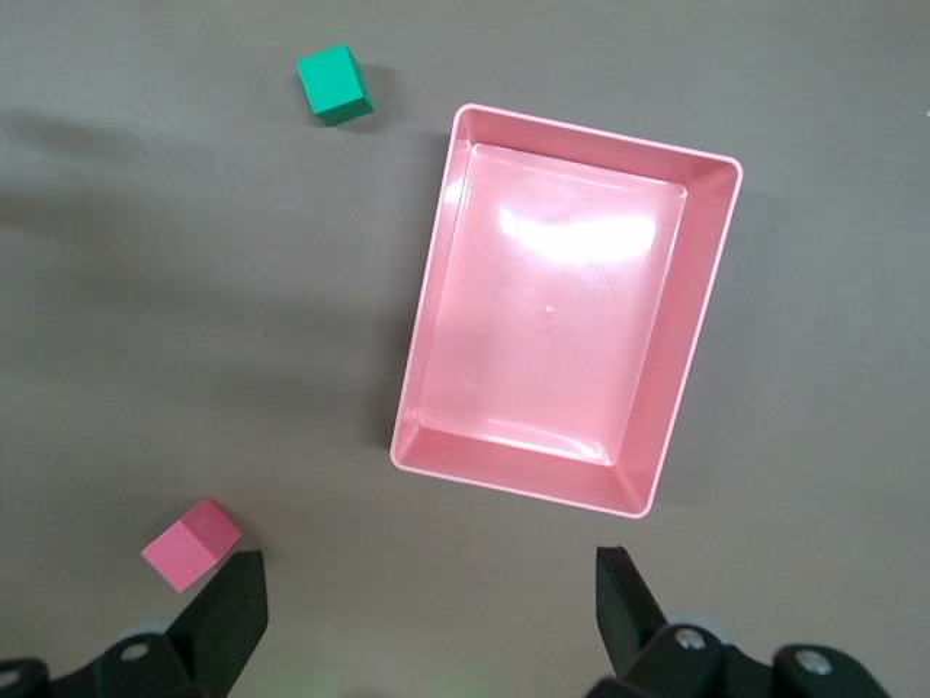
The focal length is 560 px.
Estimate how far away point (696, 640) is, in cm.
10.2
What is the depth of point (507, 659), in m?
0.653
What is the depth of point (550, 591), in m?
0.635
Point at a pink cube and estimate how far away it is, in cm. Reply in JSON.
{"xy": [192, 544], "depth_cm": 58.2}
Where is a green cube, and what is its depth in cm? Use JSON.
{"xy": [334, 86], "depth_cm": 50.9}
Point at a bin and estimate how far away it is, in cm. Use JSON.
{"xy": [422, 335], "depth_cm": 52.3}
